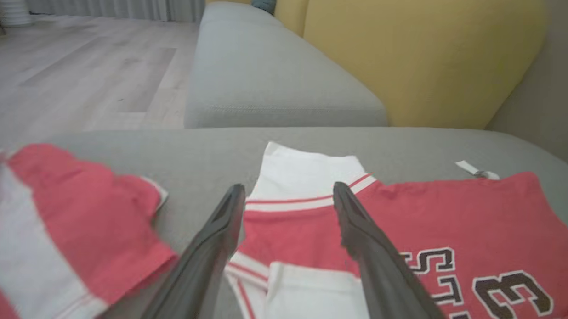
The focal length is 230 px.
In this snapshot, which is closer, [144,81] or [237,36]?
[237,36]

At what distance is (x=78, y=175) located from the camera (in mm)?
205

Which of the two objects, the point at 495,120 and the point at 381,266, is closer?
the point at 381,266

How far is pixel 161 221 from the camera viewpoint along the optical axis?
21.4cm

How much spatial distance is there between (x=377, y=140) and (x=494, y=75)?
454mm

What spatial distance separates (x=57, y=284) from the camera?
0.14 metres

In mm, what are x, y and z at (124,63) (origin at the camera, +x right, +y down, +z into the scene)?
(-1134, -686, 1598)

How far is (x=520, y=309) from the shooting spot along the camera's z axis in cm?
17.8

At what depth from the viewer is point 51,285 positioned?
0.13m

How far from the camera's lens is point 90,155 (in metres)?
0.29

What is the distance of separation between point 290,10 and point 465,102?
4.748ft

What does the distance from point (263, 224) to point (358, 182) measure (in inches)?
5.18

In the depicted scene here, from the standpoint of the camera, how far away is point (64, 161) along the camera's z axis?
0.22m

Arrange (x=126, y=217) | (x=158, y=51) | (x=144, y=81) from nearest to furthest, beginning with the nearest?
(x=126, y=217) → (x=144, y=81) → (x=158, y=51)

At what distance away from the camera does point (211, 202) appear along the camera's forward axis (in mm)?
239

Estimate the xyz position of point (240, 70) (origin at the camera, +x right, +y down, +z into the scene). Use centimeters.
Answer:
(-12.2, -24.9, 64.3)

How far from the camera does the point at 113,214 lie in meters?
0.18

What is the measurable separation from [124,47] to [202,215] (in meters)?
2.30

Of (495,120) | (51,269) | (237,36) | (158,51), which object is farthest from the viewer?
(158,51)

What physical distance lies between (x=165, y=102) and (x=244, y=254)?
123.9cm

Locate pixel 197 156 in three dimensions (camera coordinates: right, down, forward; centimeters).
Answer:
(-11.6, -0.4, 30.2)

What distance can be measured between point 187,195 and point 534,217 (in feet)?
1.44

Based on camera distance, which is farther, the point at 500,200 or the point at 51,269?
the point at 500,200
